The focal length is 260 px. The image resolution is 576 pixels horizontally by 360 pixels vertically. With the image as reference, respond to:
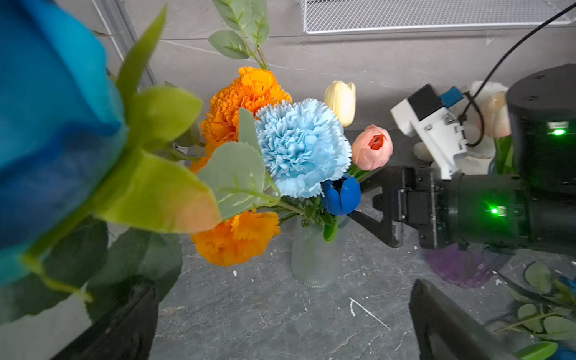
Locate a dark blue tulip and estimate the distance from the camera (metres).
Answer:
(340, 195), 0.225 metres

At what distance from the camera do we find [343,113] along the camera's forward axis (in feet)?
0.851

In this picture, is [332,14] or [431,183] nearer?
[431,183]

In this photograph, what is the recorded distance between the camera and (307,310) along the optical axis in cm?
44.2

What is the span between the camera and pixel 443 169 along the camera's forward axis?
0.807 ft

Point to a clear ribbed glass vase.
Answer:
(314,255)

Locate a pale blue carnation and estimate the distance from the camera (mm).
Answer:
[299, 147], 162 mm

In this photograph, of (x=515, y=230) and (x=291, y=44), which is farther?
(x=291, y=44)

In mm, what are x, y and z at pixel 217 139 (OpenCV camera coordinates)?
(-52, -29, 189)

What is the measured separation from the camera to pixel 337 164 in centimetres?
16.6

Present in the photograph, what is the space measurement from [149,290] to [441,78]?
71.0 centimetres

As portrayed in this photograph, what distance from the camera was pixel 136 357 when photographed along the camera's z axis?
8.9 cm

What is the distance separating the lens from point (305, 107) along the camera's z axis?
0.570 ft

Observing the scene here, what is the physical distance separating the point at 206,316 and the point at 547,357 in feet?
1.585

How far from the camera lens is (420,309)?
95mm

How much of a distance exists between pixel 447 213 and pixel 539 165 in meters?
0.072

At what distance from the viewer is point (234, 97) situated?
194 millimetres

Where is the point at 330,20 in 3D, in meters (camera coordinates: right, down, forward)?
(0.071, -0.251, 0.409)

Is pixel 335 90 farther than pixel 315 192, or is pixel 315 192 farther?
pixel 335 90

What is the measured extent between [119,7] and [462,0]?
0.629 m
